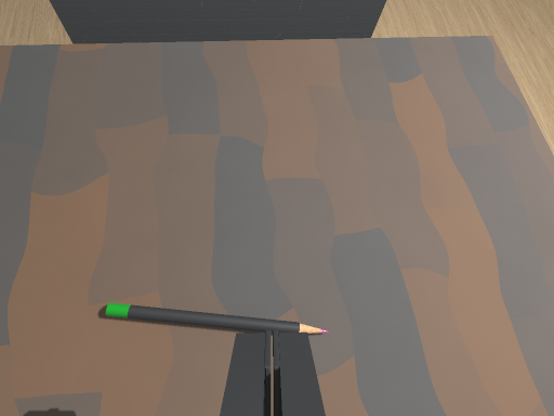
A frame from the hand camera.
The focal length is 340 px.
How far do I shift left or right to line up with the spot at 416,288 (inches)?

About 4.2 inches right, I think.

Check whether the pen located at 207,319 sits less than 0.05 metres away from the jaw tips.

No.

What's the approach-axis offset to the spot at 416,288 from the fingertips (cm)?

Looks like 13.3 centimetres.

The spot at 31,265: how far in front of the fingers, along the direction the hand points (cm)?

About 12.0 centimetres along the axis.

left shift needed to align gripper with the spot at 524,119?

No.

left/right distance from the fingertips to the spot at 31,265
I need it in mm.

About 162 millimetres left.

